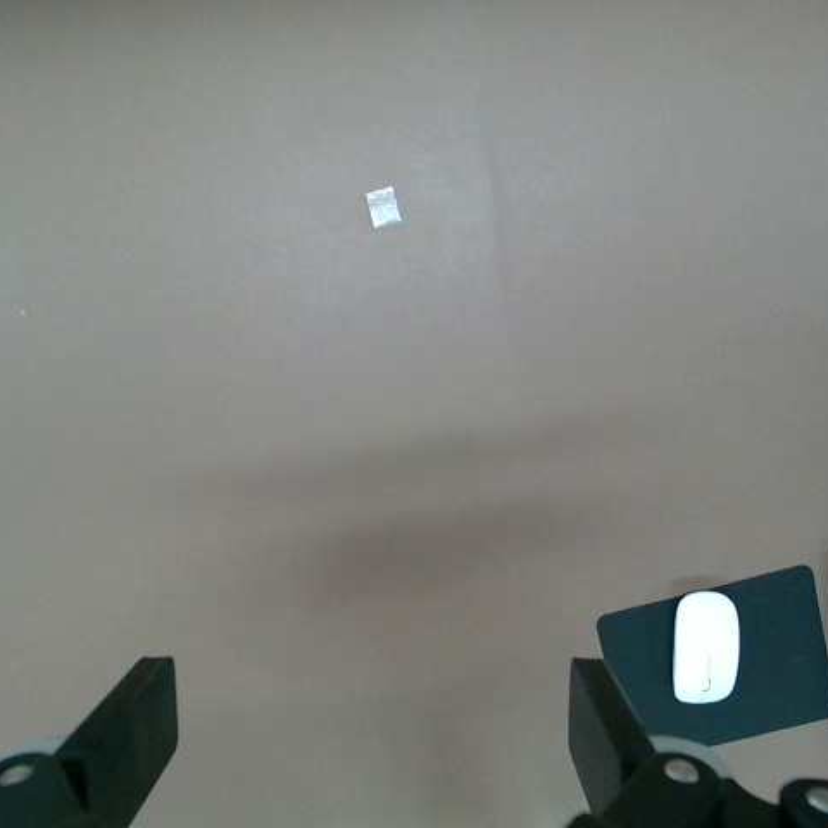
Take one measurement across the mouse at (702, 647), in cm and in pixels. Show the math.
Real size ≈ 5.8 cm
Edge pixels: (675, 647), (739, 647)
Size in pixels = 739 - 675 = 64 px
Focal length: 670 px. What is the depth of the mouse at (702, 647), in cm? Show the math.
Depth = focal length * real size / size in pixels = 670 * 5.8 / 64 = 60.7 cm
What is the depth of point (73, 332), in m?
0.585
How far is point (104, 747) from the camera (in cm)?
11.6
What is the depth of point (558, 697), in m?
0.640
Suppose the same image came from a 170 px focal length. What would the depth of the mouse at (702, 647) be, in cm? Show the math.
Depth = focal length * real size / size in pixels = 170 * 5.8 / 64 = 15.4 cm
